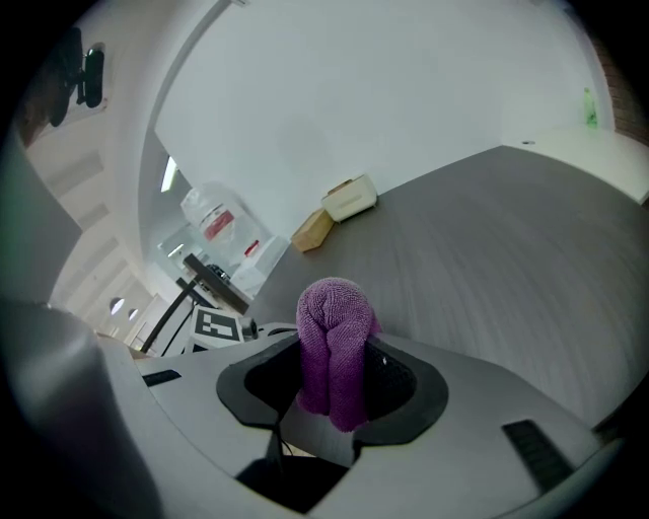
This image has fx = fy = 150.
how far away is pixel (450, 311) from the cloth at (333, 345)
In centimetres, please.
18.8 cm.
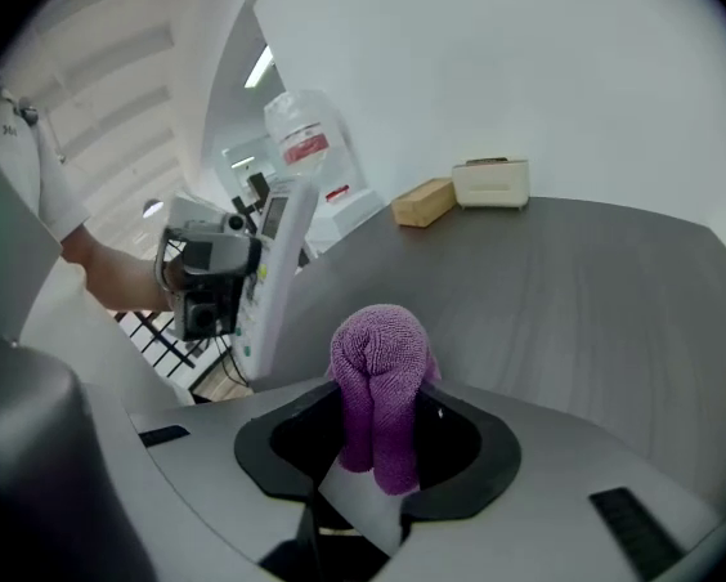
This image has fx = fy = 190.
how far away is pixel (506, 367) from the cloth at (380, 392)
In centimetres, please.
19.1 cm.
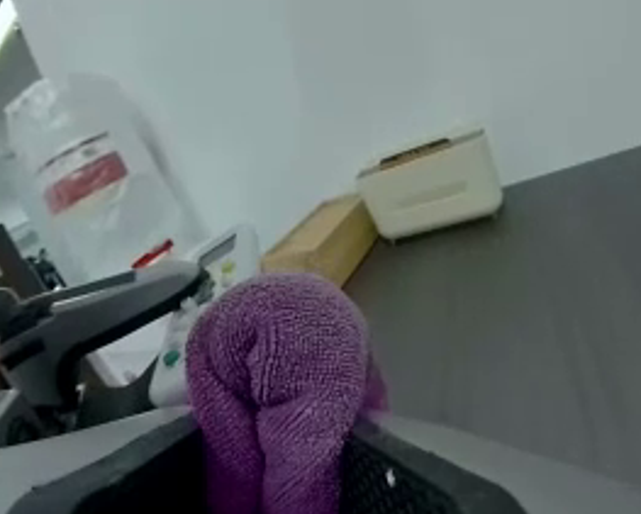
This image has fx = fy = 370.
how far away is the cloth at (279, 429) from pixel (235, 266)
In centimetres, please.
10.8 cm.
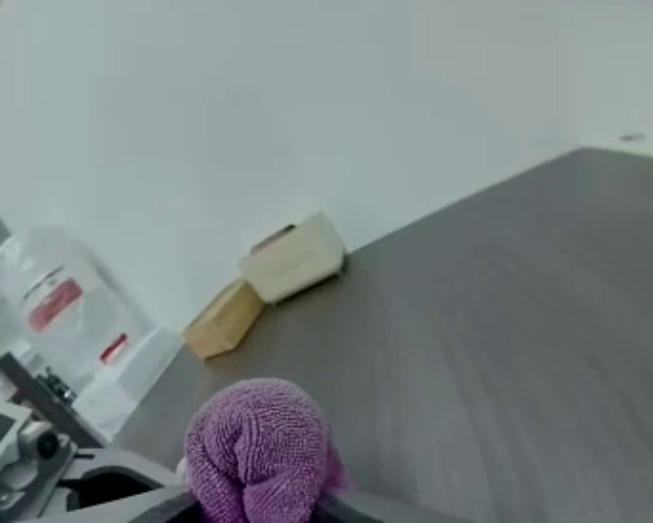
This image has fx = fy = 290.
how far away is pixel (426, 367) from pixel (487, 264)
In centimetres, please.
19.4 cm.
